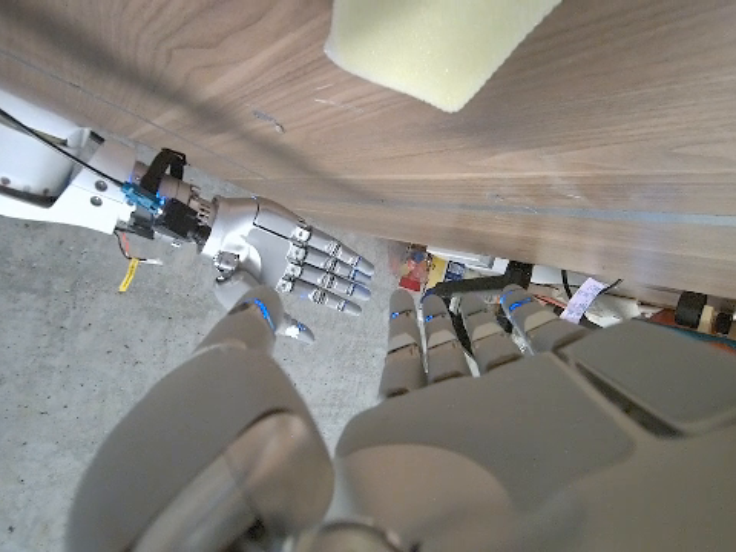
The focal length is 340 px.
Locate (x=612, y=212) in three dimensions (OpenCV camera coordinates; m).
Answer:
(0.202, -0.048, 0.281)

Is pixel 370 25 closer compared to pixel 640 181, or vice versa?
pixel 370 25

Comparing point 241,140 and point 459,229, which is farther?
point 459,229

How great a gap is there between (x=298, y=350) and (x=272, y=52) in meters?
0.843

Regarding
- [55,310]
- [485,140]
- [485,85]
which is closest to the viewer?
[485,85]

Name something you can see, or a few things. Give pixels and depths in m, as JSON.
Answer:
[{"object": "sponge", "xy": [437, 43], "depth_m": 0.144}]

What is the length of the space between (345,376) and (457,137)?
0.971 metres

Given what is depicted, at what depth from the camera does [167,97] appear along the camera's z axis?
1.198ft

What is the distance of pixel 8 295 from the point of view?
0.582 metres

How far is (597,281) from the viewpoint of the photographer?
556 mm

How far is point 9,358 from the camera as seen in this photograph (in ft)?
1.948

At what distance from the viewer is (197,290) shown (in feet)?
2.563

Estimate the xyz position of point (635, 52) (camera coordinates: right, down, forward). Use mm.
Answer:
(106, -81, 138)

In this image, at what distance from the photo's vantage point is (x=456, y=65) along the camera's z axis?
5.87 inches

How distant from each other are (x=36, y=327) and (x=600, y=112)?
851mm

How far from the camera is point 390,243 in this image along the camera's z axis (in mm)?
1141

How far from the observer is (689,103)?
0.152 metres

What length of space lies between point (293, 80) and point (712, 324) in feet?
2.444
